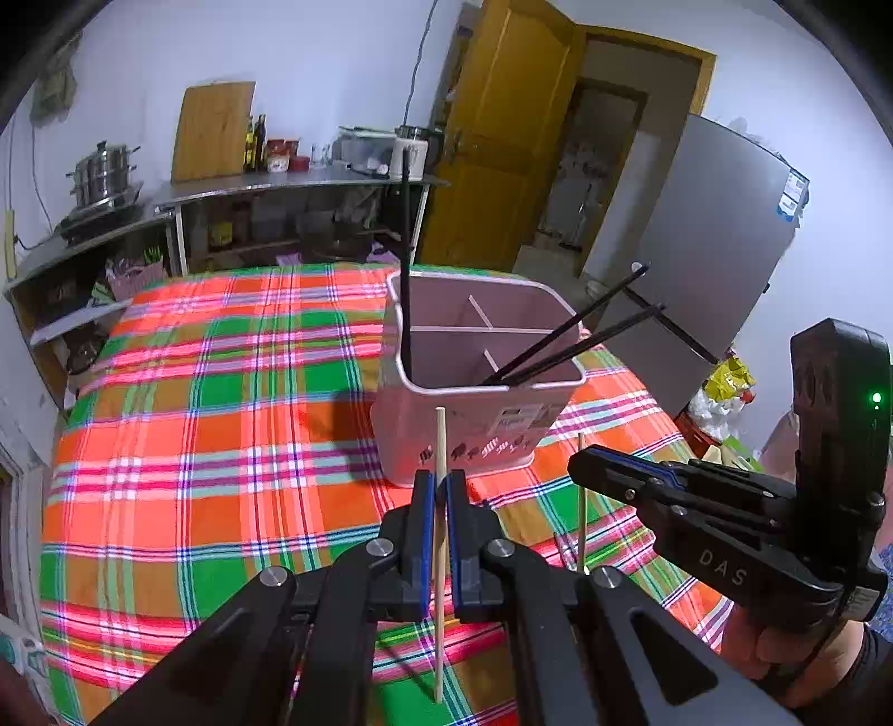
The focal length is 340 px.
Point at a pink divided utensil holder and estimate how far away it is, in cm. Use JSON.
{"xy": [481, 324], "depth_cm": 26.3}
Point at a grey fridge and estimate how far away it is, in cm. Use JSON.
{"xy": [718, 233], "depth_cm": 76.2}
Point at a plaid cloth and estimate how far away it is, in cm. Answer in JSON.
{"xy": [215, 454], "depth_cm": 24.0}
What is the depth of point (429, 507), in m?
0.097
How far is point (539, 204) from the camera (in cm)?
293.7
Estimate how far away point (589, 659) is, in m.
0.054
